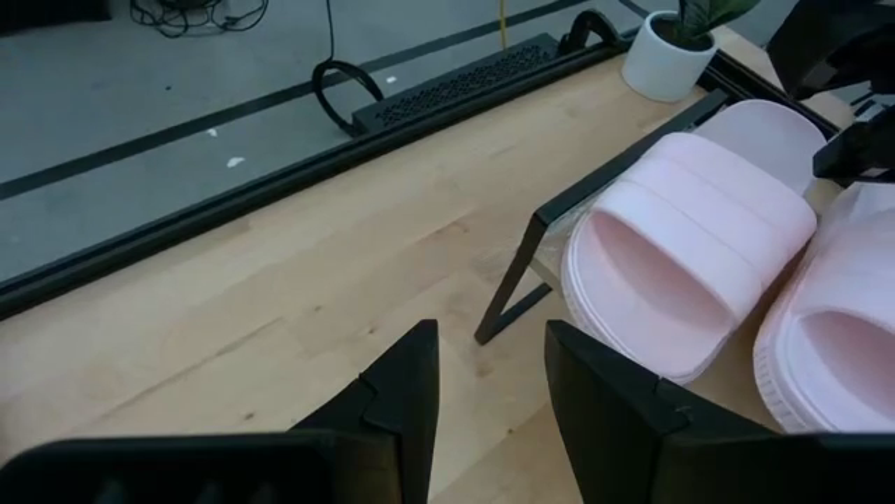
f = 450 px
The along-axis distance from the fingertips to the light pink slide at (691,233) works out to 0.119 metres.
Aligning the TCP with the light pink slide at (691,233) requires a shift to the right.
